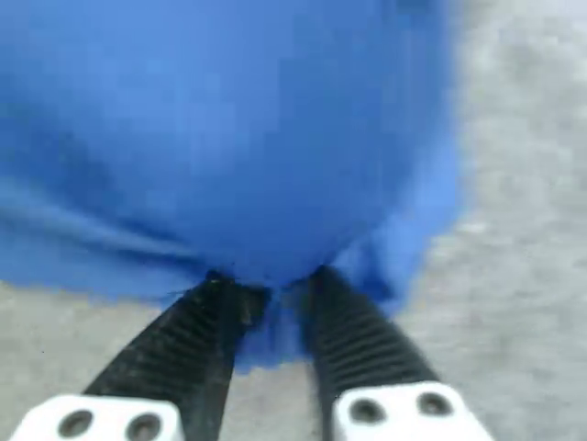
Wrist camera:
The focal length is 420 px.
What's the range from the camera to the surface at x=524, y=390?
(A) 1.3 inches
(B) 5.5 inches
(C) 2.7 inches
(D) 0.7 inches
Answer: (B)
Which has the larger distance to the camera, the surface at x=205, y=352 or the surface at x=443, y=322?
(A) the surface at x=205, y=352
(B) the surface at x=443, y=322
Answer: (B)
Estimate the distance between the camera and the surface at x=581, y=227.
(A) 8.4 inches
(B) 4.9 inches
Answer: (B)
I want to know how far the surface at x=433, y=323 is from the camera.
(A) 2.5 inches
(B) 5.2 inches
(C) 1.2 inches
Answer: (B)
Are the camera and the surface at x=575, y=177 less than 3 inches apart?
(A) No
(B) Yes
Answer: (A)
